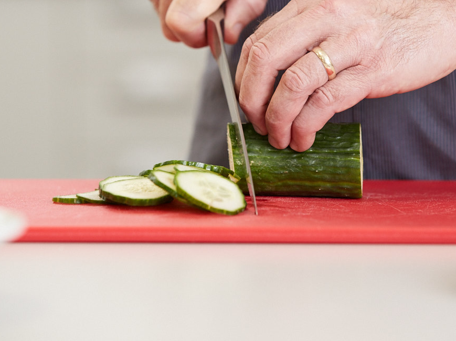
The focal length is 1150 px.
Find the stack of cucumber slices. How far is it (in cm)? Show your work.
Pixel: (168, 188)
Edges: (52, 199), (237, 186)
Size in pixels = sqrt((237 - 52)**2 + (199 - 186)**2) = 185 px
Real size ~ 10.9 cm
Depth = focal length * real size / size in pixels = 1150 * 10.9 / 185 = 67.8 cm
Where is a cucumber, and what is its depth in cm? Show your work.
Pixel: (301, 167)
Edges: (231, 162), (363, 165)
Size in pixels = sqrt((363 - 231)**2 + (165 - 162)**2) = 132 px
Real size ~ 8.3 cm
Depth = focal length * real size / size in pixels = 1150 * 8.3 / 132 = 72.3 cm
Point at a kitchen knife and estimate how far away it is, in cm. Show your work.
Pixel: (228, 84)
Edges: (212, 14), (256, 214)
Size in pixels = sqrt((256 - 212)**2 + (214 - 14)**2) = 205 px
Real size ~ 13.4 cm
Depth = focal length * real size / size in pixels = 1150 * 13.4 / 205 = 75.2 cm
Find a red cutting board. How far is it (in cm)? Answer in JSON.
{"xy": [274, 221], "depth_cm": 62.6}
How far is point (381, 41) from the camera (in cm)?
70.1
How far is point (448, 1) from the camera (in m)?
0.717
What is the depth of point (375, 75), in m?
0.707
